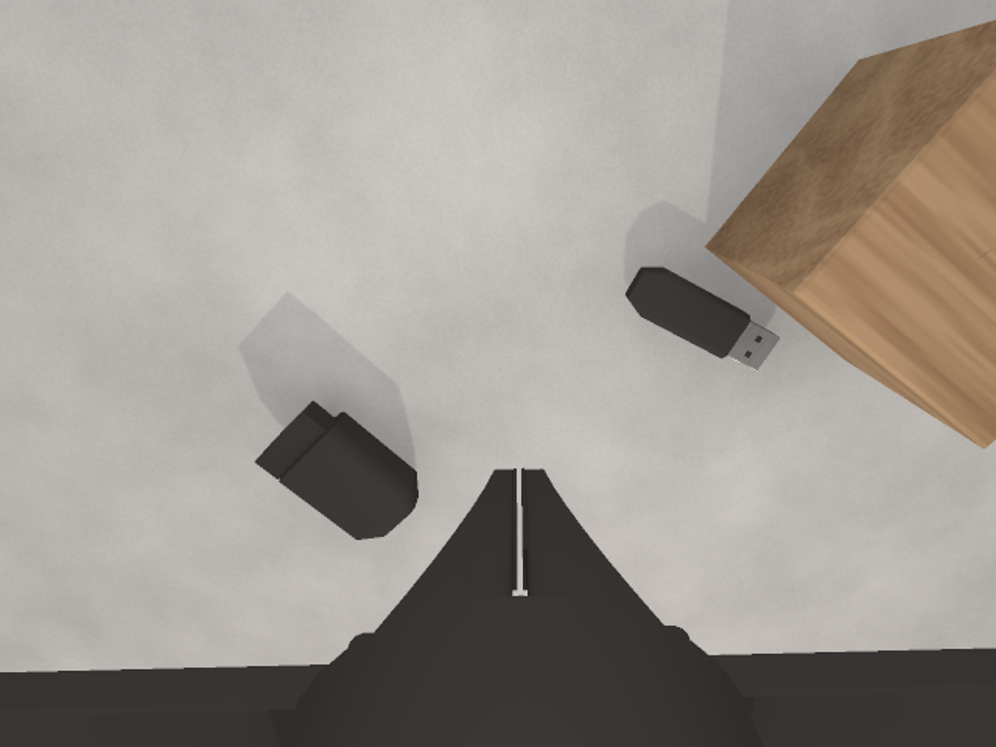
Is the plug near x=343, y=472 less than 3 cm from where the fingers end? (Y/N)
N

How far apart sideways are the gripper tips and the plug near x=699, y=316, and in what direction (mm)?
Right by 52 mm

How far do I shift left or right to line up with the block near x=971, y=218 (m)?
Right by 0.083 m

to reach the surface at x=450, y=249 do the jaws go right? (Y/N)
N

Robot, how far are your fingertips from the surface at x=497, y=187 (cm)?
8.2 cm

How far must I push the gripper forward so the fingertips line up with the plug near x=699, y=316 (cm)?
4.6 cm

